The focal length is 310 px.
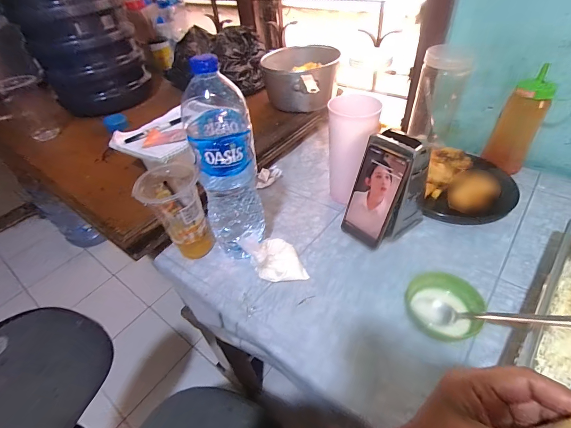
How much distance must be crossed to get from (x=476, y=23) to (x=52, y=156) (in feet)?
3.43

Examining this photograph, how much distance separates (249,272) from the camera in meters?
0.51

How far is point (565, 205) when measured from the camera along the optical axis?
0.56 meters

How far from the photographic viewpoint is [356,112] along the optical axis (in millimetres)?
505

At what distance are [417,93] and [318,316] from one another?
0.52 meters

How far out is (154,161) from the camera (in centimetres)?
50.9

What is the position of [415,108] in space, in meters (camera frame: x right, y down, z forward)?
(0.290, -0.235, 0.684)

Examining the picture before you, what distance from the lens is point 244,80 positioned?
32.13 inches

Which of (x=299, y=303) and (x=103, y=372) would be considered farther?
(x=103, y=372)

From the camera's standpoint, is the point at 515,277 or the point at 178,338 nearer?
the point at 515,277

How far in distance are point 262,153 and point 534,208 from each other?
1.736 feet

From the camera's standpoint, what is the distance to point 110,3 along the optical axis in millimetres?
747

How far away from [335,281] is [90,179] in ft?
1.79

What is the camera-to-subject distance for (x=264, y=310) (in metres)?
0.46

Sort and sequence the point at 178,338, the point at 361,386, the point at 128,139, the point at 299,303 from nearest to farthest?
the point at 361,386
the point at 299,303
the point at 128,139
the point at 178,338

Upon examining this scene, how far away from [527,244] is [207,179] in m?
0.52

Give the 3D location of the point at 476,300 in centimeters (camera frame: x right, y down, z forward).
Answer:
(24.8, 11.2, 39.6)

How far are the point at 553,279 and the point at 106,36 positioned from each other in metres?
1.04

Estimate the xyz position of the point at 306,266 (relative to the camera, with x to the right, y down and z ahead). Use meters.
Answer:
(0.035, 0.088, 0.512)

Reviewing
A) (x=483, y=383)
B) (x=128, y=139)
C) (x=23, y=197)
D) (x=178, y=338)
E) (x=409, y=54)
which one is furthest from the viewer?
(x=23, y=197)

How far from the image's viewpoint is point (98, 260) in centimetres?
161.0

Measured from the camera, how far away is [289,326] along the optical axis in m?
0.43
